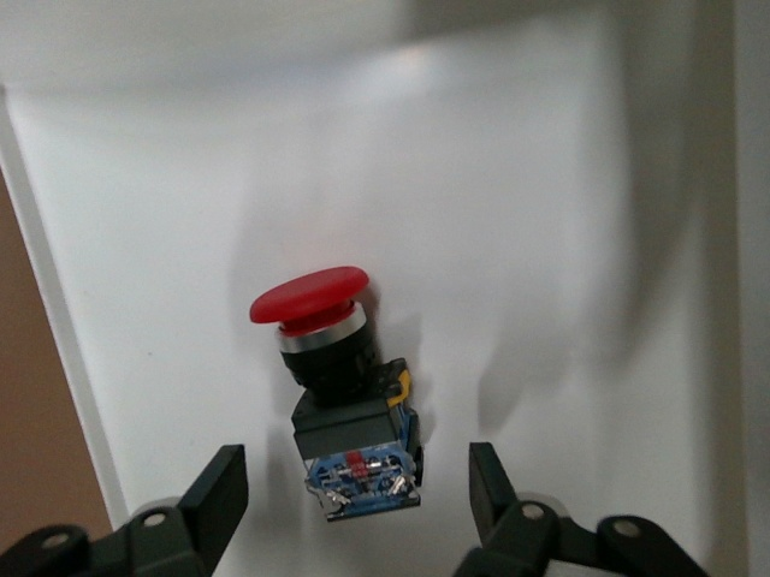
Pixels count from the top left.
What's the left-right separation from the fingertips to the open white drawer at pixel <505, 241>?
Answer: Roughly 49 millimeters to the right for the open white drawer at pixel <505, 241>.
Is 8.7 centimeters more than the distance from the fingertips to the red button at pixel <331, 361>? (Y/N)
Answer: Y
